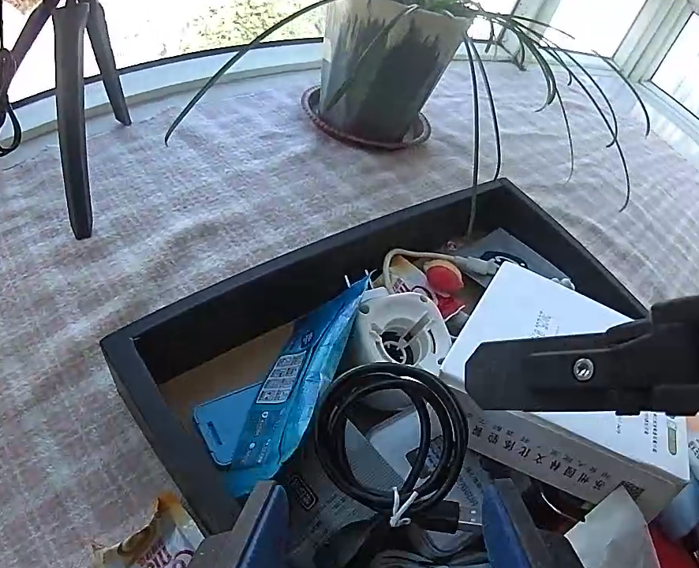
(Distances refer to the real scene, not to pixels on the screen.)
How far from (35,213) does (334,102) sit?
0.890 feet

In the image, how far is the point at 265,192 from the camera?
1.202 ft

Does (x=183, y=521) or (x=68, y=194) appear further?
(x=68, y=194)

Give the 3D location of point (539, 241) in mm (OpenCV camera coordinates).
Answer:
(148, -37, 361)

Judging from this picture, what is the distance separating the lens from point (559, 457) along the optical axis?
6.94 inches

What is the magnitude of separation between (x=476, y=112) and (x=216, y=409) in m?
0.46

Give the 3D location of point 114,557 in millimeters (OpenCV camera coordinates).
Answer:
(-105, 111, 166)

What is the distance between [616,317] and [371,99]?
277 millimetres

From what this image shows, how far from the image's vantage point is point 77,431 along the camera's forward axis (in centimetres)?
21.1

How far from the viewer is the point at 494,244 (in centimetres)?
37.2

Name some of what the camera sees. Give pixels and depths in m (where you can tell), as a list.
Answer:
- white box (582,438): 0.168 m
- blue packet (293,382)
- black tray (175,334): 0.223 m
- snack packet (143,555): 0.174 m
- ring-light tripod (76,90)
- coiled black cable (392,437)

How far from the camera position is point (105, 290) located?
0.27 meters

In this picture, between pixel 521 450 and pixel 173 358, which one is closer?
pixel 521 450

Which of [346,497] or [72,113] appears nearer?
[346,497]

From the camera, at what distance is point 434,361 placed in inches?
9.12

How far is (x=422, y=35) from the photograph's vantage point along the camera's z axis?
356 millimetres

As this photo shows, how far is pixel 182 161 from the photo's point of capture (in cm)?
37.3

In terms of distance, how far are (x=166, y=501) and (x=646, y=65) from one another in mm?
1604
